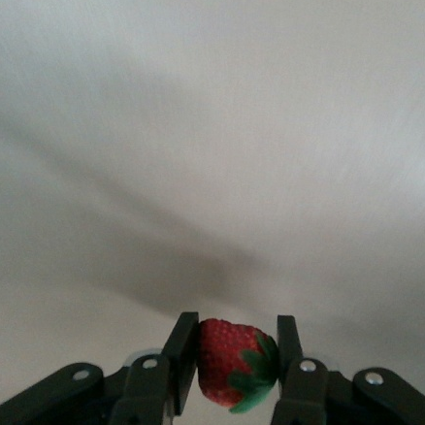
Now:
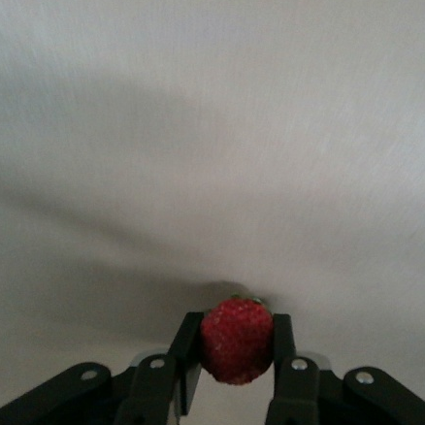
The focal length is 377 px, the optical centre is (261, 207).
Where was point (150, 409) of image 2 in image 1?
on the gripper
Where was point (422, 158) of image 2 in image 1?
[421, 192]
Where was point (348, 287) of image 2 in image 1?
[346, 288]
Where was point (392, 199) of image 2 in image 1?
[392, 221]
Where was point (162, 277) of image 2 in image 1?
[197, 254]
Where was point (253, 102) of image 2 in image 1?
[294, 127]
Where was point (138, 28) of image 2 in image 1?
[214, 57]
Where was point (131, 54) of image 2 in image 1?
[205, 76]
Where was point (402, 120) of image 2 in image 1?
[409, 159]
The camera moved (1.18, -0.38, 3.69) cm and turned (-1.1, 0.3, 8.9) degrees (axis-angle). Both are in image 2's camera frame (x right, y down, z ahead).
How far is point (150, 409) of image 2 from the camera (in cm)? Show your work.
Match in image 1: it moves with the camera, so can't triangulate
Estimated depth: about 8.9 cm
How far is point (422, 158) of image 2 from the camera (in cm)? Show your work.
Match in image 1: (421, 192)
Lens distortion: small
Corrected for the turn = (421, 192) rotated by (1.1, -0.3, -8.9) degrees = (414, 160)
Disparity in x = 414 - 422 = -8 px, too small to triangulate
Estimated depth: about 16.0 cm
